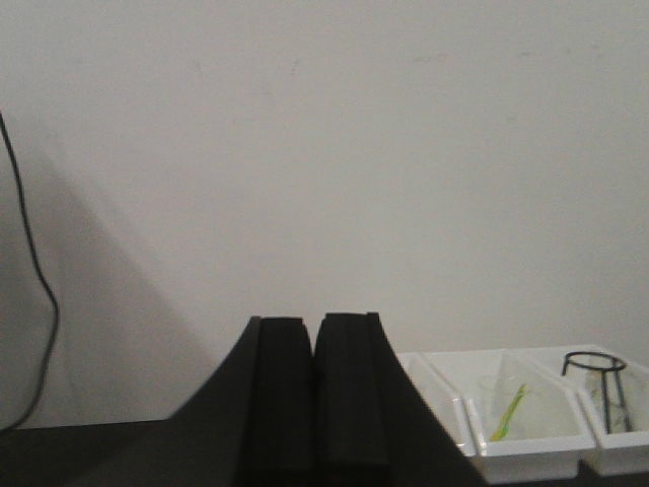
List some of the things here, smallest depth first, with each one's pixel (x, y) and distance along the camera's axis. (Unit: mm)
- white plastic bin: [616, 454], 666 mm
- white plastic bin: [444, 402], 697 mm
- white plastic bin: [548, 436], 713 mm
- black wire stand: [617, 365], 763 mm

